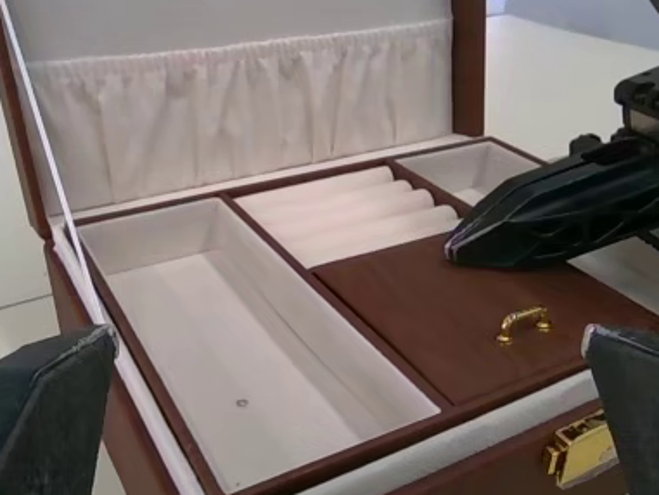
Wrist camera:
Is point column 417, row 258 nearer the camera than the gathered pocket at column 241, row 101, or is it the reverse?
Point column 417, row 258

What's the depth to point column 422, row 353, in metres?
Approximately 0.192 metres

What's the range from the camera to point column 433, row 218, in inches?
Approximately 10.9 inches

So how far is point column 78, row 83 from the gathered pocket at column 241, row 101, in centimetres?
Approximately 7.3 centimetres

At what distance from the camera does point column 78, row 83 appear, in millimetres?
Approximately 274 millimetres

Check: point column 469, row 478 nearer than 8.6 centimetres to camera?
No

